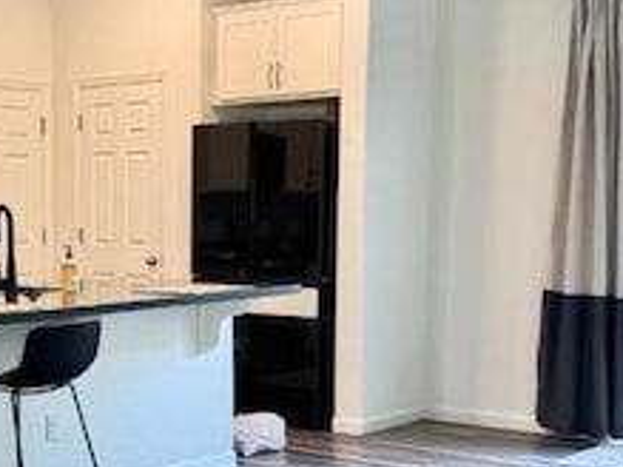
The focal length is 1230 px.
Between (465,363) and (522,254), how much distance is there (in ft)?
2.30

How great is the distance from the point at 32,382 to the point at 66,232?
3.89 m

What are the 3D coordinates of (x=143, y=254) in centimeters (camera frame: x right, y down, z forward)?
(-103, 13, 749)

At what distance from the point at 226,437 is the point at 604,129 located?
8.22ft

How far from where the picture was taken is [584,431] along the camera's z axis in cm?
670

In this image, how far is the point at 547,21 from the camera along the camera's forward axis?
6963 mm

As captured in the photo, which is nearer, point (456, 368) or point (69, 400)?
point (69, 400)

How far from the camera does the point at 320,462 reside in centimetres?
601

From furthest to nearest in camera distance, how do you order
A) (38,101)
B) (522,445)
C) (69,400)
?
(38,101)
(522,445)
(69,400)

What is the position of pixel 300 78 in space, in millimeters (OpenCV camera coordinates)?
(-77, -852, 6953)

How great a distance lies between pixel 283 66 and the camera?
7017 mm

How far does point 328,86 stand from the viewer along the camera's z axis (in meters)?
6.86

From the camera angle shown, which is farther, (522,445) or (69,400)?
(522,445)

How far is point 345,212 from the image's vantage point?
680cm

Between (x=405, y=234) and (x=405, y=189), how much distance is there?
26 centimetres

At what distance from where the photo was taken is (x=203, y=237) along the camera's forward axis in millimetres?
7153

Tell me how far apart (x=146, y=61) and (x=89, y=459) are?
311 cm

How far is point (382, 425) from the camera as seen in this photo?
6.96 meters

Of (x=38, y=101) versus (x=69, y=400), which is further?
(x=38, y=101)

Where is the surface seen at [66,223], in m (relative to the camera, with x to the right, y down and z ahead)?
(-1.57, -0.07, 7.82)

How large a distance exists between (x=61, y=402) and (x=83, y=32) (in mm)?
3494

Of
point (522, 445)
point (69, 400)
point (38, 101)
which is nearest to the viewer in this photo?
point (69, 400)

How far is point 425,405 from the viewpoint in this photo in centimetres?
735
